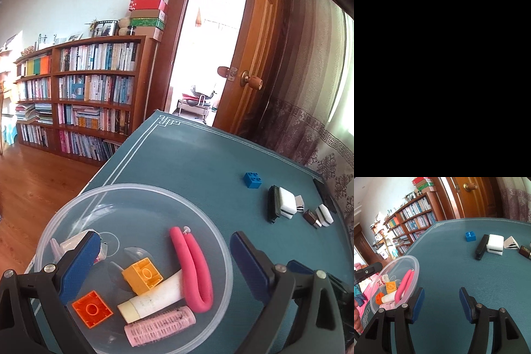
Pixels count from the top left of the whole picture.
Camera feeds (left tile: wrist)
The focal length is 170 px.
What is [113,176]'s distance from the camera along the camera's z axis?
0.934ft

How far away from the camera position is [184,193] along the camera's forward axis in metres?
0.289

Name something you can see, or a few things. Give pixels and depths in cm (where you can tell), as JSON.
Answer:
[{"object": "blue brick", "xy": [252, 180], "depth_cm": 33.5}, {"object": "pink hair roller", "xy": [160, 325], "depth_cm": 11.0}, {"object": "small white bottle", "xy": [73, 242]}, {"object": "clear plastic bowl", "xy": [141, 186]}, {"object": "bent pink foam curler", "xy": [195, 272], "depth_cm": 16.1}, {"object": "white tube", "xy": [157, 298], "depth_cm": 13.2}]

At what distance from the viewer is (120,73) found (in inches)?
35.45

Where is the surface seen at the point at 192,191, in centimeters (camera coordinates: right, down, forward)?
(2.8, 2.6, 29.7)

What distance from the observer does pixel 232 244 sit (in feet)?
0.345

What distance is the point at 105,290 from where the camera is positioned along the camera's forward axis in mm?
139

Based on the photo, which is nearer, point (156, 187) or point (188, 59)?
point (156, 187)

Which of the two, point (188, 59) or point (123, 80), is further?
point (188, 59)

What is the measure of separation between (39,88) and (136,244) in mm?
1737

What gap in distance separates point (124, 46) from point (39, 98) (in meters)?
0.983

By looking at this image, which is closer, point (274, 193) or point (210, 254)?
point (210, 254)

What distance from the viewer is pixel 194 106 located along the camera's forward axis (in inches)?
108.46

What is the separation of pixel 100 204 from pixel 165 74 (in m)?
1.147

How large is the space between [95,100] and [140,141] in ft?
3.254

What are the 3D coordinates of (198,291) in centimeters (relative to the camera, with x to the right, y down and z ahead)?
(2.4, 11.7, 14.2)

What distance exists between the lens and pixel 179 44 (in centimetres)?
93.6

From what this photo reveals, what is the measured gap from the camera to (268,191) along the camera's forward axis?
351 millimetres
